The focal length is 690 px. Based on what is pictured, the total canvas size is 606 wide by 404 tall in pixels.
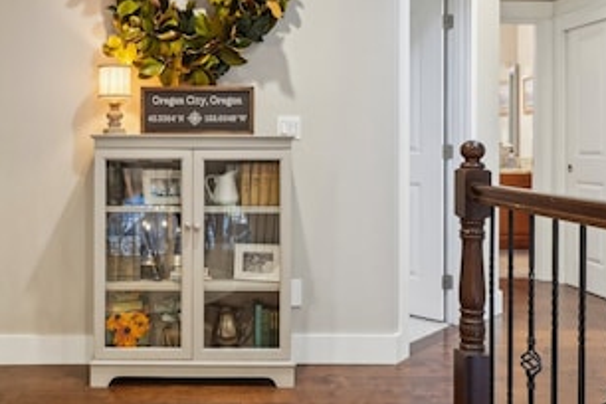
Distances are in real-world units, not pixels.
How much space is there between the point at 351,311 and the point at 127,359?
3.77ft

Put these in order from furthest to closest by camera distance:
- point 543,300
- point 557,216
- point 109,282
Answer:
1. point 543,300
2. point 109,282
3. point 557,216

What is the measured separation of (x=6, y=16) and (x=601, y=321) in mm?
3892

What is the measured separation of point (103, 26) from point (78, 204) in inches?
34.9

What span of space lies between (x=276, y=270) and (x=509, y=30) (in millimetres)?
6242

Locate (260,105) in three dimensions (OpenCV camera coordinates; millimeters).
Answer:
(-217, -477, 3397)

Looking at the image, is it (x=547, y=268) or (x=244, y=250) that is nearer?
(x=244, y=250)

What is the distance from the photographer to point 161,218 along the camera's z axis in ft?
10.1

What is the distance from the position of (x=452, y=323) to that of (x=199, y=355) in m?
1.88

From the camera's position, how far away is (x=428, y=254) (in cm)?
441

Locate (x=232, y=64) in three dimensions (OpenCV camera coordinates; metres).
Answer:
(-0.34, -0.66, 3.26)

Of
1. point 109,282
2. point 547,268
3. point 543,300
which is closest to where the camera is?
point 109,282

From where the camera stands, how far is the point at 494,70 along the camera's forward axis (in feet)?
14.5

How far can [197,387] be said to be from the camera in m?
3.11

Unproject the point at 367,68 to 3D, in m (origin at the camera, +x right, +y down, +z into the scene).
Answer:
(0.31, -0.67, 3.48)

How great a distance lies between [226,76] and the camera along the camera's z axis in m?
3.34

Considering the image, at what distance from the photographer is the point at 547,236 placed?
20.7ft

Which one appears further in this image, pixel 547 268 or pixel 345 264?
pixel 547 268

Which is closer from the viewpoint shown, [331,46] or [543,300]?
[331,46]

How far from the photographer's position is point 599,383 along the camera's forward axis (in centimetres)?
345

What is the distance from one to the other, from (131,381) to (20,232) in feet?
2.95

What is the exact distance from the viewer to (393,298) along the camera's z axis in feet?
11.8

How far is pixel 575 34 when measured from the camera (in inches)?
213
